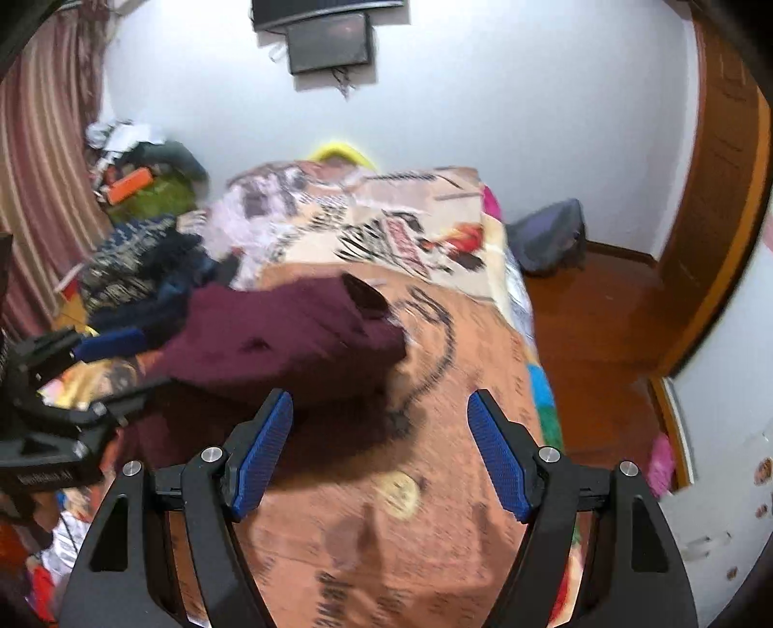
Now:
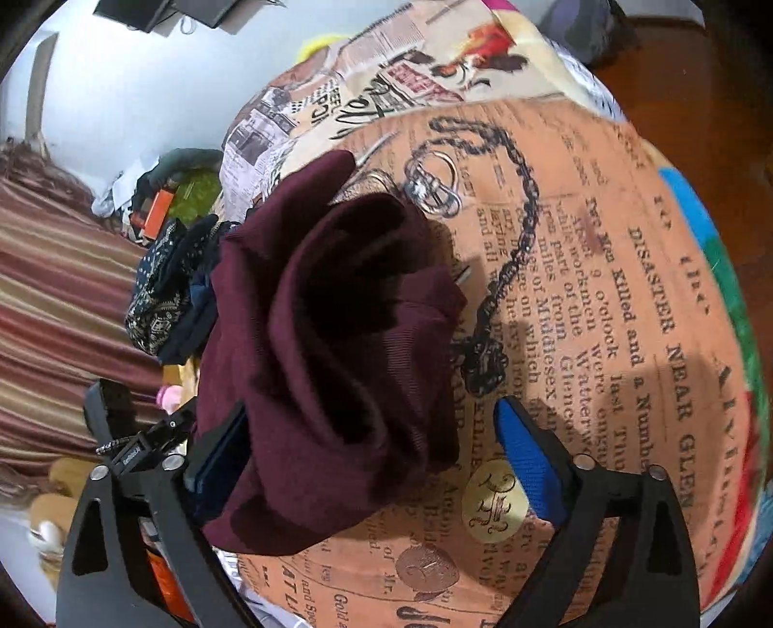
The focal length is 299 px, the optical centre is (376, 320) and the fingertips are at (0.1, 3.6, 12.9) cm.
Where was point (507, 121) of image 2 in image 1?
[452, 308]
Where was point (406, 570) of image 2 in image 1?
[331, 540]
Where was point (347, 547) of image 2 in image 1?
[286, 515]
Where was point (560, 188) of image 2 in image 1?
[466, 357]
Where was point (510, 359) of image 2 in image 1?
[413, 426]
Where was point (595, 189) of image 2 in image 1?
[484, 363]
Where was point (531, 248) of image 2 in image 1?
[438, 380]
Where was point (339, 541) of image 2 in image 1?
[281, 509]
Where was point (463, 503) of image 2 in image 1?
[378, 491]
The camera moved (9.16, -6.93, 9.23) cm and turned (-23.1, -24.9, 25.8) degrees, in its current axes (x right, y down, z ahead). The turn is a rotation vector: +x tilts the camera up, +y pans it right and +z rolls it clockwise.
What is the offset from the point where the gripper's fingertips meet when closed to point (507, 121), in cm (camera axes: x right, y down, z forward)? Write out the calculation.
Match in image 1: (452, 308)
Lens distortion: too large to triangulate
Depth by eye ≈ 17.1 cm
Right of the camera ≈ 9.7 cm
Down from the camera ≈ -14.8 cm
From the fingertips = (right, down, depth) - fingertips = (9.7, -14.8, 17.1) - (0.1, 3.6, 12.9) = (9.6, -18.4, 4.2) cm
Between the fingers? no
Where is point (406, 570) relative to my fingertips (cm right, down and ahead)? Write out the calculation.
Match in image 1: (331, 540)
Lens distortion: too large to triangulate
Depth by eye ≈ 11.6 cm
Right of the camera ≈ 1.6 cm
Down from the camera ≈ 13.2 cm
From the fingertips = (right, down, depth) - fingertips = (1.6, 13.2, 11.6) - (0.1, 3.6, 12.9) = (1.5, 9.6, -1.3) cm
Between the fingers? no
